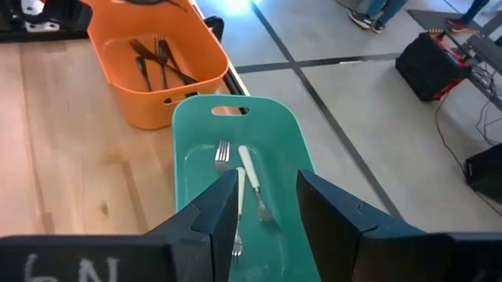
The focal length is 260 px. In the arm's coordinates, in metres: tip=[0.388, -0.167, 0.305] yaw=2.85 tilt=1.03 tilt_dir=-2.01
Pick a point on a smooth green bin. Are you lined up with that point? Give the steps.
Smooth green bin: pixel (235, 133)
Going straight down, the gripper lands: below the image
Offset right in the image ≈ 0.026 m
Offset up in the image ≈ 0.230 m
Image right, in the arm's axes = (cos(yaw), sin(yaw)) = (cos(2.85), sin(2.85)) = (-0.958, 0.287)
Image up, in the arm's axes = (-sin(yaw), cos(yaw)) = (-0.287, -0.958)
Move = offset right × image right + offset up × image up = 0.026 × (-0.958, 0.287) + 0.230 × (-0.287, -0.958) = (-0.091, -0.213) m
Target = tip + move = (0.388, -0.167) + (-0.091, -0.213) = (0.297, -0.380) m
Distance to move = √((-0.091)² + (-0.213)²) = 0.232 m
Lined up (within 0.02 m)? 0.232 ≥ 0.02, so no
